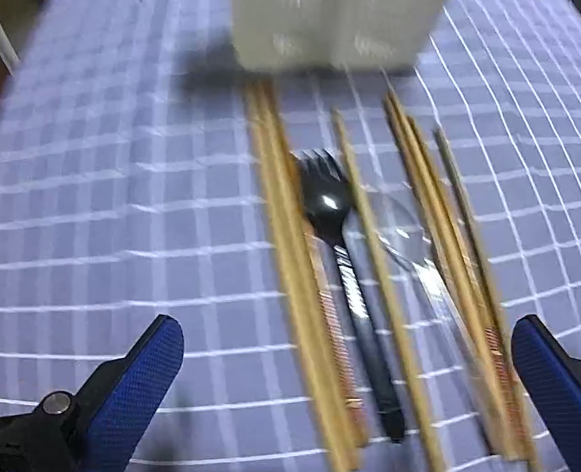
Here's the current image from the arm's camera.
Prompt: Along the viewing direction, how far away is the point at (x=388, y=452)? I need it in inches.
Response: Its depth is about 7.1 inches.

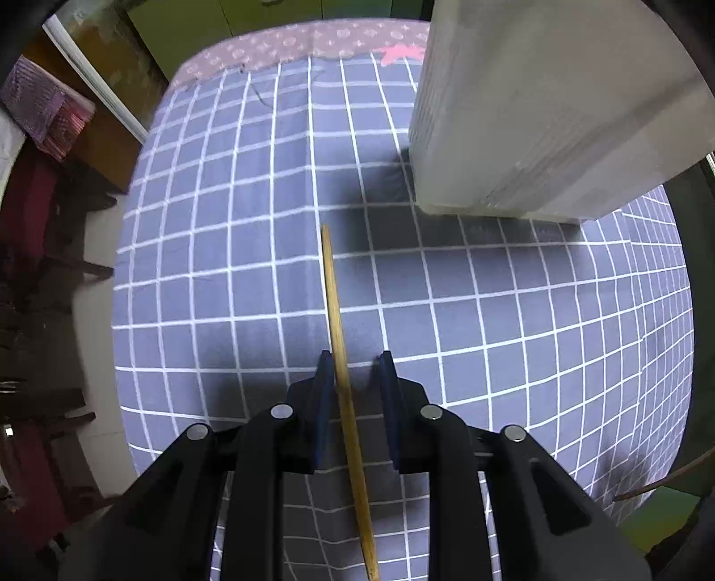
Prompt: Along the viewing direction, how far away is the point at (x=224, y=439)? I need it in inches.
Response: Its depth is about 2.8 inches.

